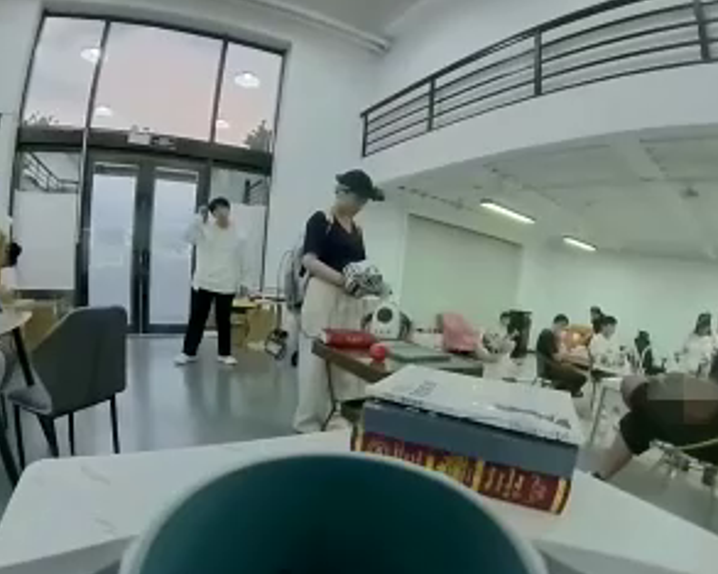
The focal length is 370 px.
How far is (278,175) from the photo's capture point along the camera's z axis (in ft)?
18.027

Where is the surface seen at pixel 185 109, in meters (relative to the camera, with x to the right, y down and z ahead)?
(-2.390, -2.601, 4.879)

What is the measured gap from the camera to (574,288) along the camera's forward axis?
567.8 cm

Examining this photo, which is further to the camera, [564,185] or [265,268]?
[265,268]

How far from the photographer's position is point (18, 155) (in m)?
3.750

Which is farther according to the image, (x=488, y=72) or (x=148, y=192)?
(x=148, y=192)

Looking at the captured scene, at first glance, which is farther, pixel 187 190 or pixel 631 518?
pixel 187 190

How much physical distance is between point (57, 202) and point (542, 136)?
219.38 inches

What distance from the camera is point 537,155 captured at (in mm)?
3416

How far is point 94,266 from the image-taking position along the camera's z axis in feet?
14.523

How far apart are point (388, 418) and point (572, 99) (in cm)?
349.7

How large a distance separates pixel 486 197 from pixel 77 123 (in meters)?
5.700

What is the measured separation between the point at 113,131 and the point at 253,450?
558.9cm

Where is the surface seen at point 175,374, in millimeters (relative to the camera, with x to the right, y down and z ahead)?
(-1786, 796, 3271)

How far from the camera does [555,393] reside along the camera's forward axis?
19.52 inches

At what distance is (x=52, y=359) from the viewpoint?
1062 mm

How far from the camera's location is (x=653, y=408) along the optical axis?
1.318 metres

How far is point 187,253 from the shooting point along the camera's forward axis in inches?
200.59

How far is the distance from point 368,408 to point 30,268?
5.564 m

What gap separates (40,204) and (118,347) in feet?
14.128

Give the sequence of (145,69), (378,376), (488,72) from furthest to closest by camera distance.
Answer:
(145,69) → (488,72) → (378,376)

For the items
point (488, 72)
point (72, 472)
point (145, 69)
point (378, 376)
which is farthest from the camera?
point (145, 69)

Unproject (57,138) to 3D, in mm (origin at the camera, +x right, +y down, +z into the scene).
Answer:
(-3859, -2140, 4013)
